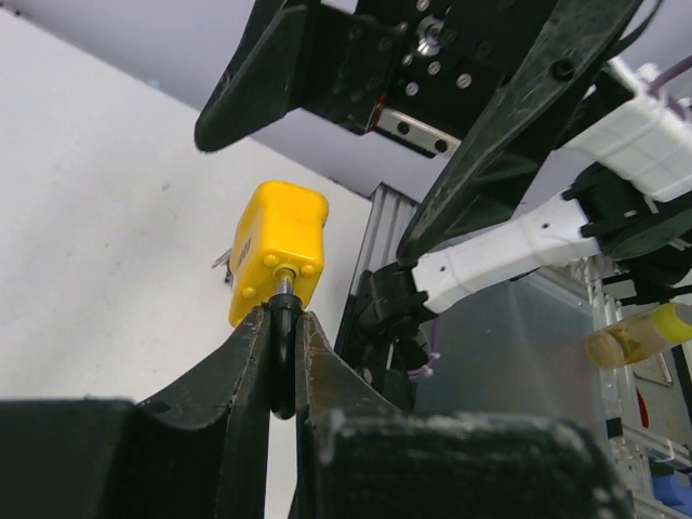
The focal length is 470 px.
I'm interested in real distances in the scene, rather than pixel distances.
Input: Determine the distance from the spot at pixel x=63, y=368 to the spot at pixel x=540, y=209.
Output: 55.3 cm
Input: does the spot at pixel x=642, y=480 exceed 30 cm in distance from the camera
Output: yes
Input: Which is more close to camera, the spot at pixel x=186, y=181 or the spot at pixel x=502, y=51?
Output: the spot at pixel x=502, y=51
Input: Is the distance from the camera to the spot at pixel x=550, y=65 smaller than the distance from the camera to the spot at pixel x=80, y=369?
Output: yes
Input: Can you tell how far the spot at pixel x=63, y=368 is from the camera?
Output: 48.9 cm
Input: Is the gap between the camera and the spot at pixel x=540, y=209 smaller than 110 cm?
Output: yes
Input: Please estimate how far the spot at pixel x=502, y=51 lies from the spot at pixel x=80, y=369.
Output: 51.5 cm
